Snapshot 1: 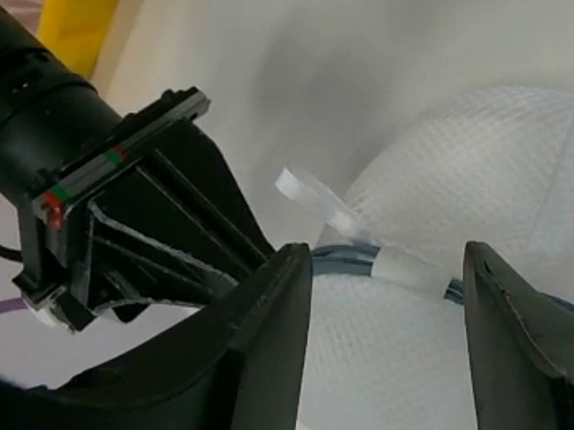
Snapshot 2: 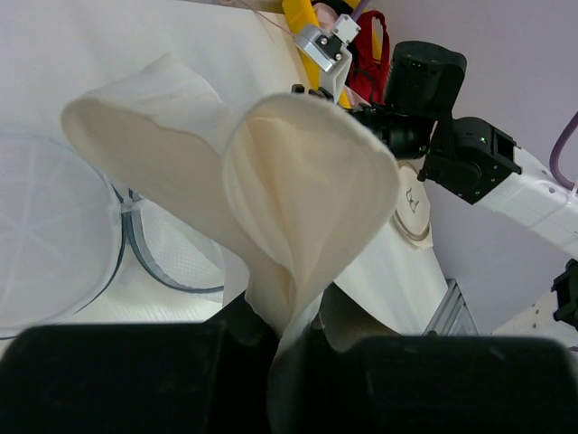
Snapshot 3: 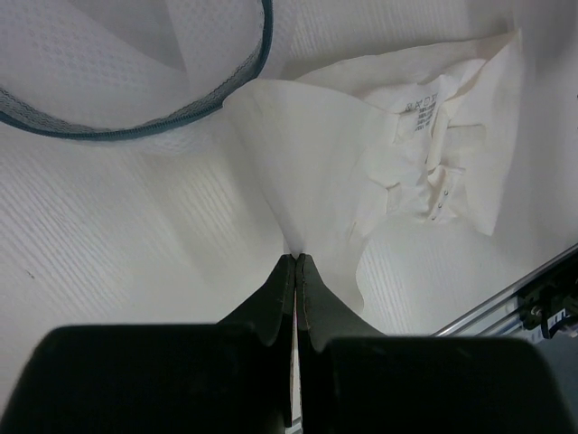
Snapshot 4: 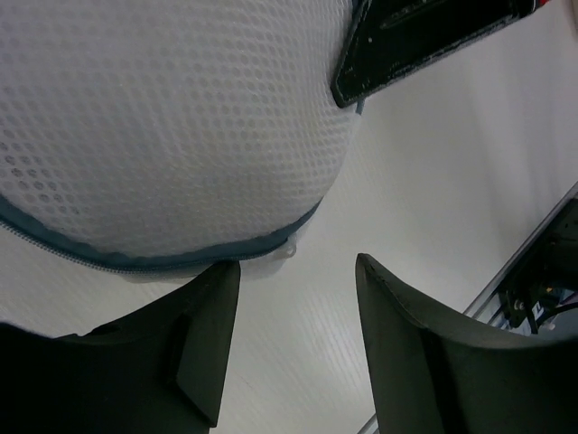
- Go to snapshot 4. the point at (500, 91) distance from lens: 0.348 m
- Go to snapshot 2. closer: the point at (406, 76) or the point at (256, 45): the point at (406, 76)
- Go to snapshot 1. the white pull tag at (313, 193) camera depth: 0.205 m
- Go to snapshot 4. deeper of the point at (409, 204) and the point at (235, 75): the point at (409, 204)
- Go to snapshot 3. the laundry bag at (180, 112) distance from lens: 0.154 m
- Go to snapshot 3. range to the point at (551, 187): 0.368 m
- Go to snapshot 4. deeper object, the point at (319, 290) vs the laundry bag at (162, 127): the point at (319, 290)
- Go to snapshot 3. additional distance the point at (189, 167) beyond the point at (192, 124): 0.075 m
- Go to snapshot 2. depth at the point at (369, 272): 0.662 m
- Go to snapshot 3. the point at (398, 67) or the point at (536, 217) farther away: the point at (536, 217)
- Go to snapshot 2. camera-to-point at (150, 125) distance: 0.083 m
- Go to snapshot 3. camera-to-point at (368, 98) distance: 0.231 m
